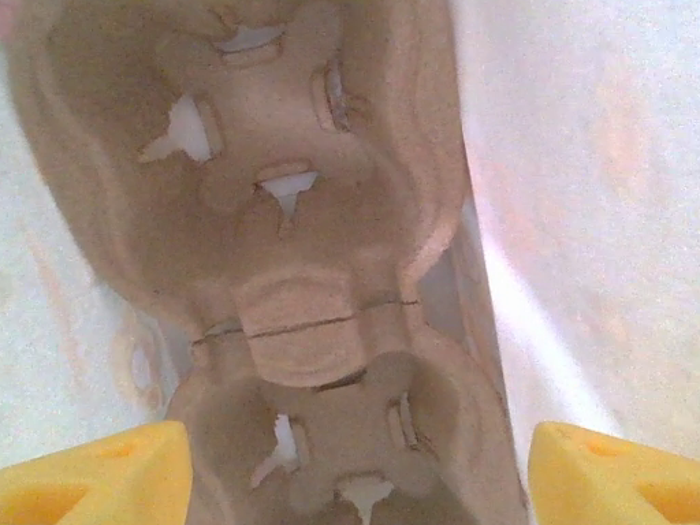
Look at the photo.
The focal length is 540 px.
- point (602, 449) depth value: 3 inches
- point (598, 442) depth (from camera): 3 inches
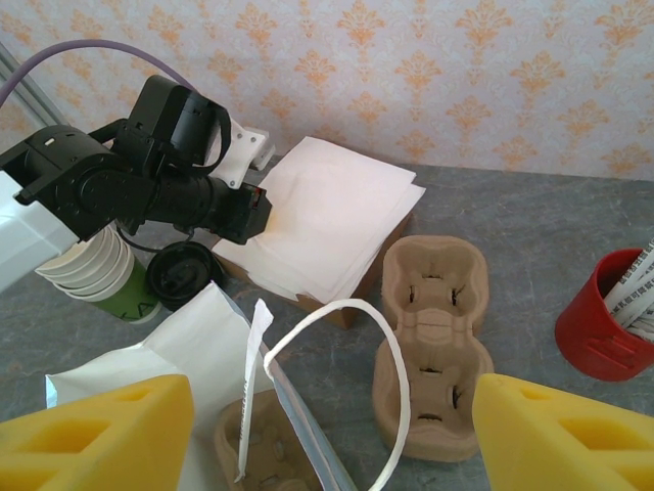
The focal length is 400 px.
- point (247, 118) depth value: 26 inches
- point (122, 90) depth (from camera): 27 inches
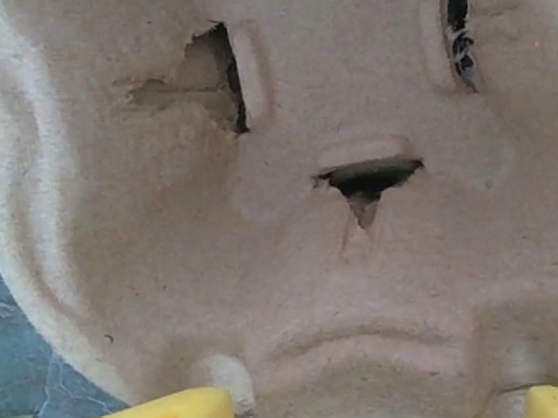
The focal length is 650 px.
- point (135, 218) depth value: 4 inches
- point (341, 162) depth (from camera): 5 inches
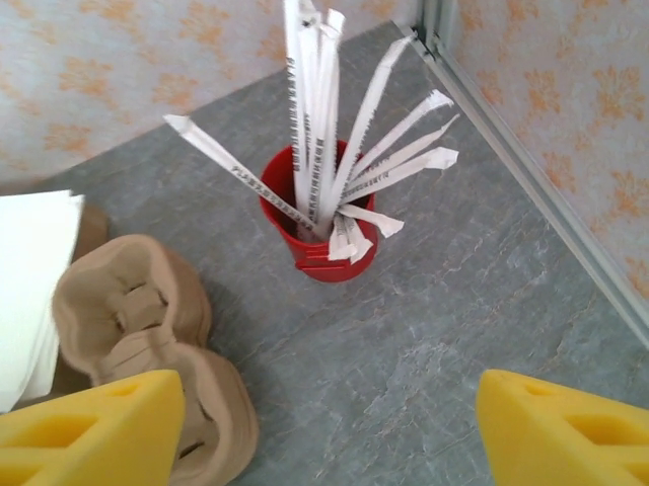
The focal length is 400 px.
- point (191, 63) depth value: 18 inches
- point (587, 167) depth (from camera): 16 inches
